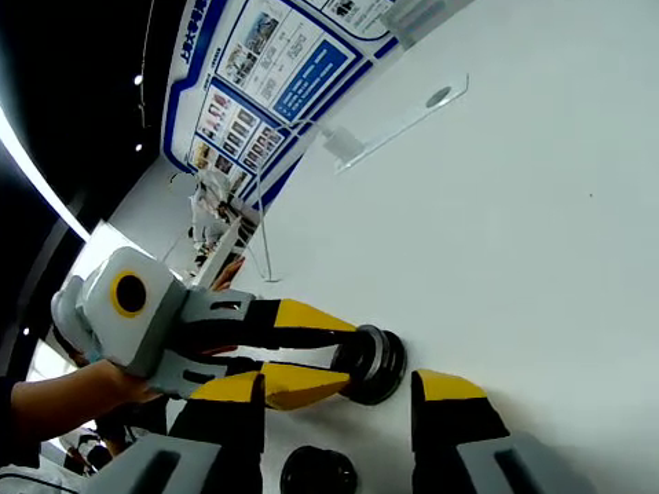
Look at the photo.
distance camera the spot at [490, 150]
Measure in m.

0.176

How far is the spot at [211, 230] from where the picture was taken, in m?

2.450

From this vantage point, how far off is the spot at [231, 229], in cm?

212.5

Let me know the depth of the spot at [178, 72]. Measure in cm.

242.7

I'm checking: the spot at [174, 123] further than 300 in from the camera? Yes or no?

No

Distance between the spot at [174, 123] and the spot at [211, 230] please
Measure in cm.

193.7

